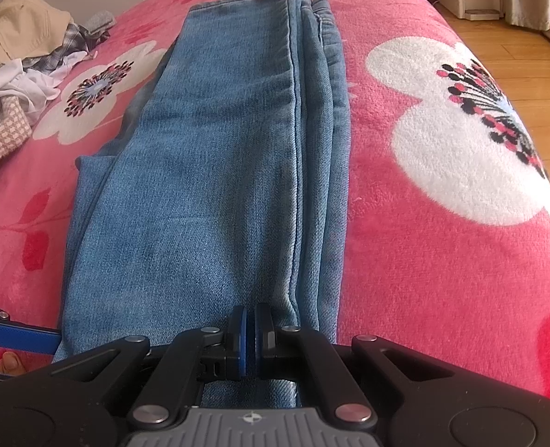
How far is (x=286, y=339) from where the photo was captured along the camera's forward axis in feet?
0.324

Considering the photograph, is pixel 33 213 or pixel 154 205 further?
pixel 33 213

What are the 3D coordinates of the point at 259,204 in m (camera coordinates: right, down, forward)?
(-0.008, -0.010, 0.180)

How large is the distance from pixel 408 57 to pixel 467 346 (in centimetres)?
22.3

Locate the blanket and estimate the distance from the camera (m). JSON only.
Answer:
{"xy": [441, 238], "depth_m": 0.157}

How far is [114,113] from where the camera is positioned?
1.168ft

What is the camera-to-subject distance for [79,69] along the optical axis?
535 mm

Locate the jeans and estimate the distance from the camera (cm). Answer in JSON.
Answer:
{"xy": [219, 173], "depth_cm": 21.7}

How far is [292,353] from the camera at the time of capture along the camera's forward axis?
9.3 cm

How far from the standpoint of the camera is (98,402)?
0.052 meters

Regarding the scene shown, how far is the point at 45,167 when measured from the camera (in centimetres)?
34.6

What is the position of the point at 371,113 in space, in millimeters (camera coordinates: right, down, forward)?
(65, -73, 216)

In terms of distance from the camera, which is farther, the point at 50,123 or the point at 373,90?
the point at 50,123

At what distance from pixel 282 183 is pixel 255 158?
0.108 feet

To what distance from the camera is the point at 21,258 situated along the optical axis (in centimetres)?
26.3

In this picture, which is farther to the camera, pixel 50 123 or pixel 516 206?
pixel 50 123

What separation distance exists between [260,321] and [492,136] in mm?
183

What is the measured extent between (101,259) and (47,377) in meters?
0.149

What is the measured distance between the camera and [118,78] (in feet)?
1.390
